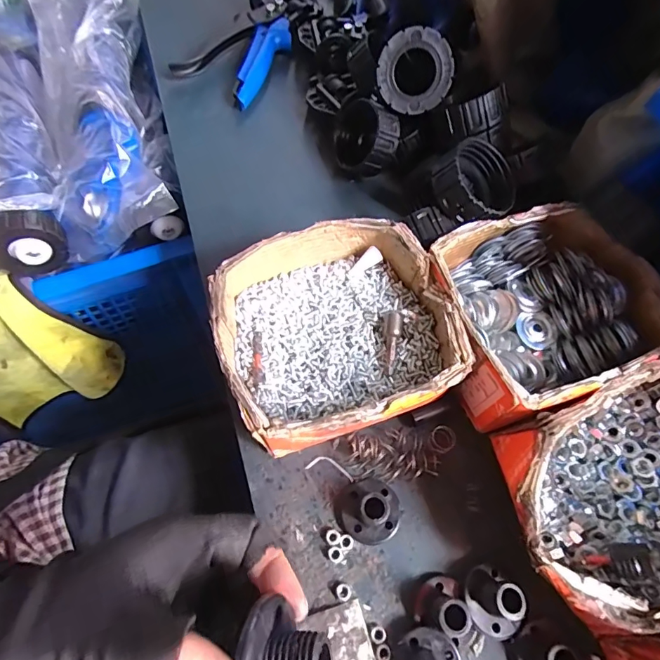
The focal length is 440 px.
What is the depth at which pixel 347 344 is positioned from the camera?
34.5cm

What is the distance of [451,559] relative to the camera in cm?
31.0

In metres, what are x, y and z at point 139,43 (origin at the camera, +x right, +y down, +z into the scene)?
(-0.270, -0.407, 0.627)

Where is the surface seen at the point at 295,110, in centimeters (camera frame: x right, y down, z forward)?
(-4.0, -25.3, 51.0)

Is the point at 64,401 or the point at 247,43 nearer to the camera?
the point at 247,43

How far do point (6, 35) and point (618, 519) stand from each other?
91.4cm

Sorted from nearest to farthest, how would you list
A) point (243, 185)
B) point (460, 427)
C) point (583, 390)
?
point (583, 390) < point (460, 427) < point (243, 185)

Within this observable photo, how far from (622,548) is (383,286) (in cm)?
23.4

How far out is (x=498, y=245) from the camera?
36.9 cm

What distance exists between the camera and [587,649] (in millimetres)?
282

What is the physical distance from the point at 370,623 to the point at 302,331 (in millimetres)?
206

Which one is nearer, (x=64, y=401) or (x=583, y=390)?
(x=583, y=390)

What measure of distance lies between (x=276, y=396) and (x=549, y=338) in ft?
0.75

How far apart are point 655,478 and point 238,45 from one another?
1.999ft

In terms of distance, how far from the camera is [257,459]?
33.4cm

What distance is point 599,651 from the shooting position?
28.1 cm

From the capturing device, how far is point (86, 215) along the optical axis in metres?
0.49

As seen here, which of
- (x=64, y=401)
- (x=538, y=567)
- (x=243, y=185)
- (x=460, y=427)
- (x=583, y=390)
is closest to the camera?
(x=538, y=567)

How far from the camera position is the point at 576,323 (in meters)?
0.36

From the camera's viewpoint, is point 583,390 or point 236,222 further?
point 236,222

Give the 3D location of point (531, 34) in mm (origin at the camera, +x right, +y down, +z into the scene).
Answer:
(199, -291, 436)

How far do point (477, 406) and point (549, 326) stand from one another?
98 millimetres

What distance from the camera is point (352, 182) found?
0.47m
